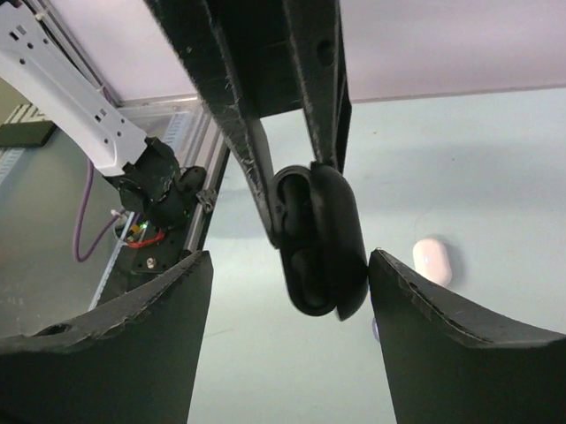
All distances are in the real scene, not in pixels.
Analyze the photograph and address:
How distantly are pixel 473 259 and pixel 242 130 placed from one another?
406mm

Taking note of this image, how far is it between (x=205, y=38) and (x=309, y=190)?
0.07m

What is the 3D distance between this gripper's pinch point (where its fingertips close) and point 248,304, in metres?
0.37

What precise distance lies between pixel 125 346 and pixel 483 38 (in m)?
0.71

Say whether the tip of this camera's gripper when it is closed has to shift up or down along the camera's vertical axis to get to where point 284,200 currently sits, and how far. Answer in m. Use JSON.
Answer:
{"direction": "up", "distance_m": 0.023}

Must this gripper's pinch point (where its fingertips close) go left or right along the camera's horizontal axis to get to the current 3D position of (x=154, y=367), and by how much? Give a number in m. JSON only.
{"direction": "left", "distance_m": 0.032}

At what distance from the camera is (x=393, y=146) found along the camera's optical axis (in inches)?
23.50

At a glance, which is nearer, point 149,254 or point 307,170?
point 307,170

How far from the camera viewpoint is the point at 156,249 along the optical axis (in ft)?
1.88

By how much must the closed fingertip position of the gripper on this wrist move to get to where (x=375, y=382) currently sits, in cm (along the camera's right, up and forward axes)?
(9.8, -16.8, 26.1)

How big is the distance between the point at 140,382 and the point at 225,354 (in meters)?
0.41

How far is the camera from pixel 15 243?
662mm

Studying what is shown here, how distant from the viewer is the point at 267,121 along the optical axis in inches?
27.51

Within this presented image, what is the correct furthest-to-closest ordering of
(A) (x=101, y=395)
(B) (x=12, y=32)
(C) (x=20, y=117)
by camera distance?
(C) (x=20, y=117), (B) (x=12, y=32), (A) (x=101, y=395)

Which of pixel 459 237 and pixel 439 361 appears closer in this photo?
pixel 439 361

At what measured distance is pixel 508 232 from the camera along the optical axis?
1.552 ft

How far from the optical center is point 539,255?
1.470ft

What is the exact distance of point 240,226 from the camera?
574 millimetres

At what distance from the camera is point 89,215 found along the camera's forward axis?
25.90 inches

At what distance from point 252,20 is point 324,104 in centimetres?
4.7

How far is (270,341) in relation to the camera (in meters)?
0.46

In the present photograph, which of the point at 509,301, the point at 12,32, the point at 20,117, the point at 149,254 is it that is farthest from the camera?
the point at 20,117

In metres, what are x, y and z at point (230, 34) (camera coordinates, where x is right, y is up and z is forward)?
(-0.023, 0.077, 0.164)

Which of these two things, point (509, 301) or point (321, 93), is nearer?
point (321, 93)

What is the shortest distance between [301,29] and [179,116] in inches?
26.30

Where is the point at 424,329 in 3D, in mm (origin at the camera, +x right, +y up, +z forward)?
(33, -27, 87)

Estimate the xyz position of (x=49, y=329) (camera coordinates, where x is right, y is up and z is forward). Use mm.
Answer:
(-46, -23, 74)
